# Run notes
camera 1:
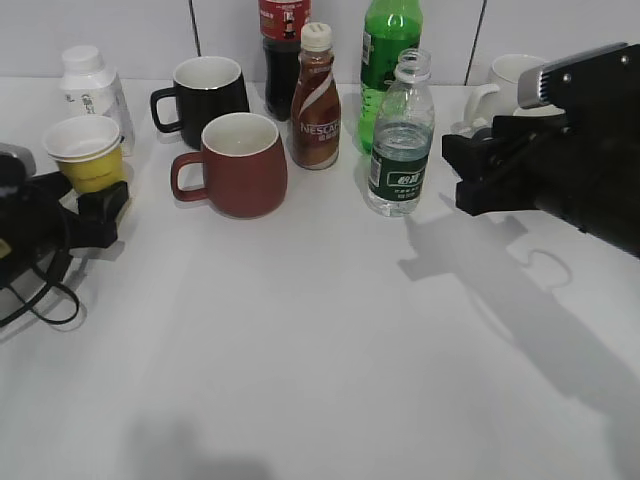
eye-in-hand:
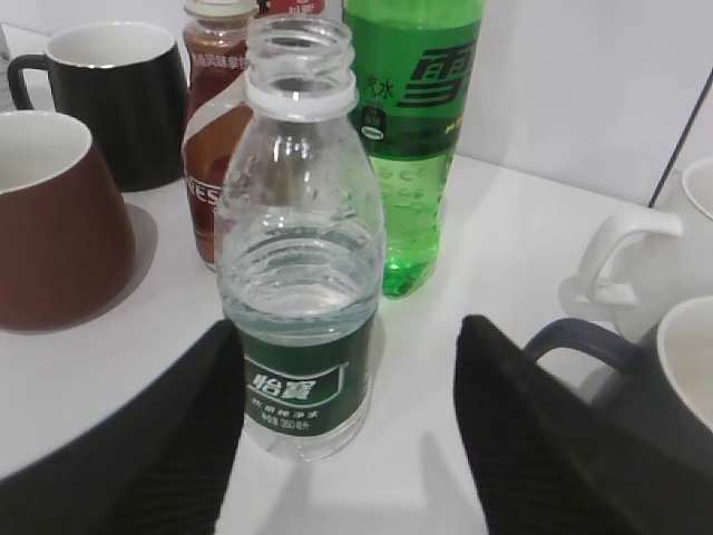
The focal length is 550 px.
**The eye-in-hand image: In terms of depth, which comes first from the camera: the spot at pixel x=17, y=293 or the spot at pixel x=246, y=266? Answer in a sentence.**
The spot at pixel x=246, y=266 is closest.

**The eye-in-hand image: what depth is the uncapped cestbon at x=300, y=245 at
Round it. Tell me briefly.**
About 16 cm.

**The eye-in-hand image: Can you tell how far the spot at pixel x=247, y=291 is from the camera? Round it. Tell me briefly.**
Looks like 16 cm.

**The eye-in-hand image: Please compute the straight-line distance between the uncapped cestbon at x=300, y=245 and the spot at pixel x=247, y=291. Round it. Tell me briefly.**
Estimated: 2 cm.

